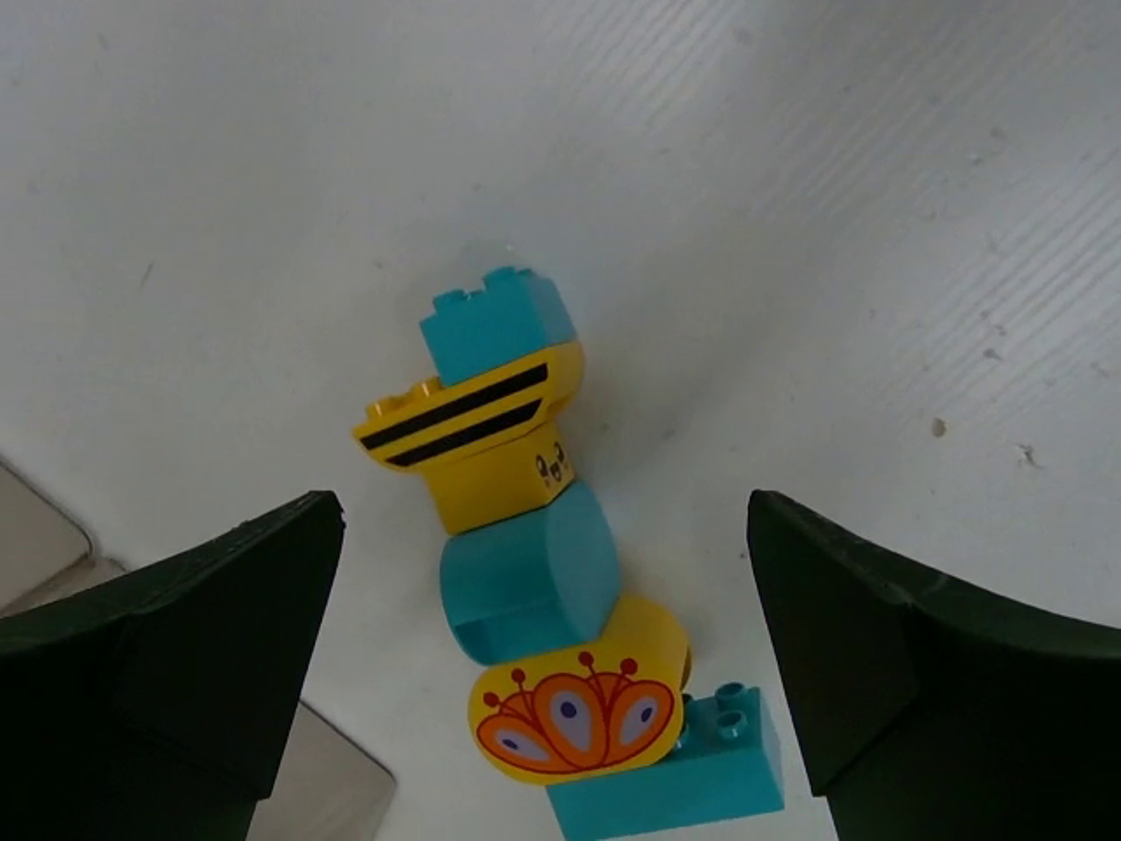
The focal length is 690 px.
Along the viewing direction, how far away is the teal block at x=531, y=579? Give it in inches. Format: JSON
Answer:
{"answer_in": 6.8}
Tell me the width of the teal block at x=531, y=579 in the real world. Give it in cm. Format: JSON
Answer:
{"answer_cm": 3.7}
